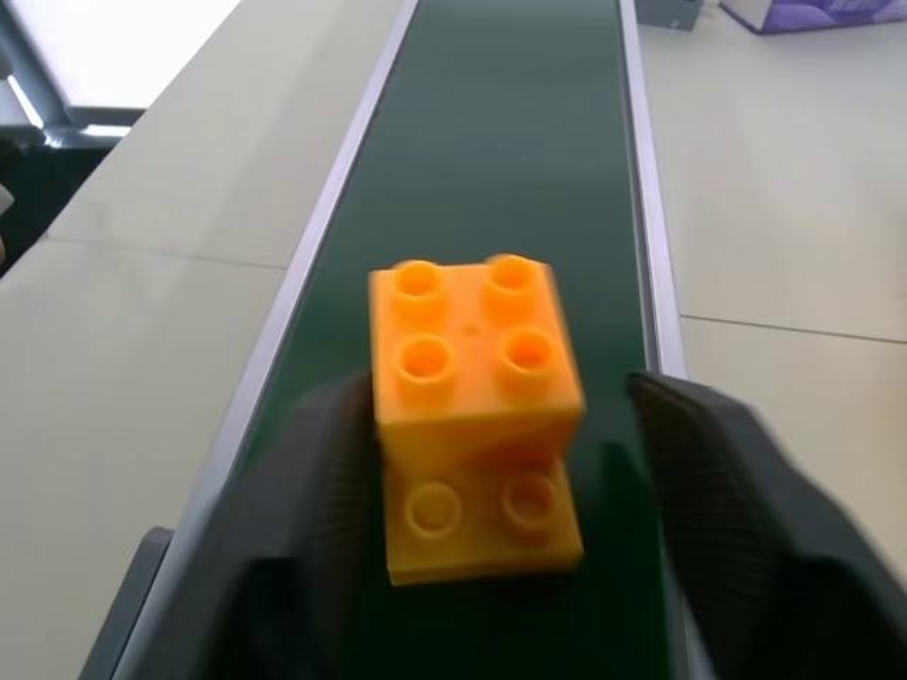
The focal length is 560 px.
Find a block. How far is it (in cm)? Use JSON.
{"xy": [474, 411], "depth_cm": 8.4}
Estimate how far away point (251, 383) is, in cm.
10.8
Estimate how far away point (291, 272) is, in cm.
12.7
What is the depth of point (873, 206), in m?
0.26
